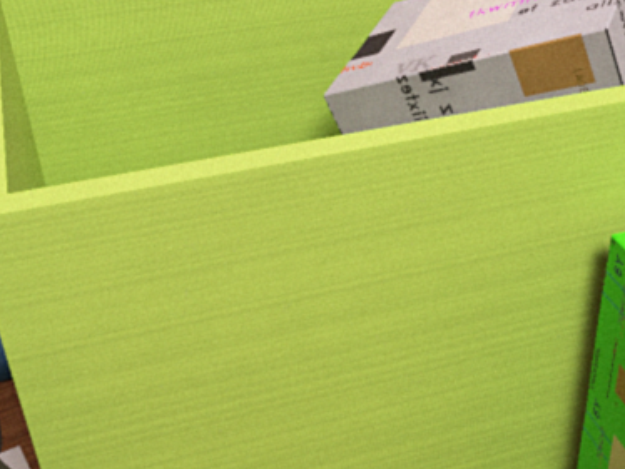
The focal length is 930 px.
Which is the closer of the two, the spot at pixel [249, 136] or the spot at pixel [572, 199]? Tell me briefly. The spot at pixel [572, 199].
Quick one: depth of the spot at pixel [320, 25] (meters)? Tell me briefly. The spot at pixel [320, 25] sits about 0.582 m away.
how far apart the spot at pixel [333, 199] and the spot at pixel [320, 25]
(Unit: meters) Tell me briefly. About 0.302 m apart.
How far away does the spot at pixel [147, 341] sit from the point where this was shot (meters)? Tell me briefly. It's 0.309 m away.
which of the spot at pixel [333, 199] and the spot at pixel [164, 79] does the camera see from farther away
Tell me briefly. The spot at pixel [164, 79].
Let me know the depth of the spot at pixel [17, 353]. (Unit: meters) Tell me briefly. Roughly 0.297 m.
